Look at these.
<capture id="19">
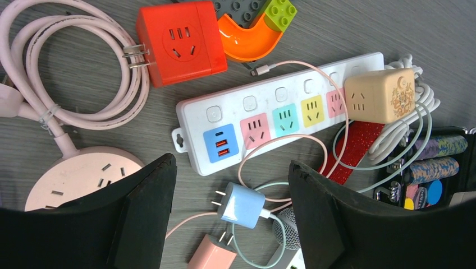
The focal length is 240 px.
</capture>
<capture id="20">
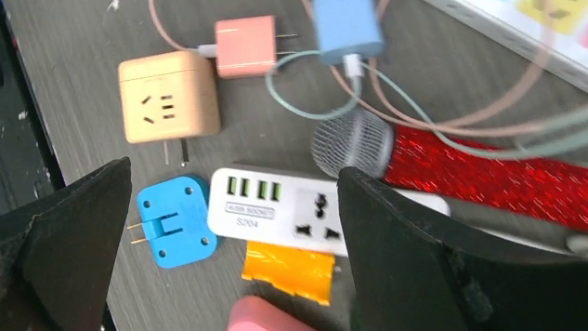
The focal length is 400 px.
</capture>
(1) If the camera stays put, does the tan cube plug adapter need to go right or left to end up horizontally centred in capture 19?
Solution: left
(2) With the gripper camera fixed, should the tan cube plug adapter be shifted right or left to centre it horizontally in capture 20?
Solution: right
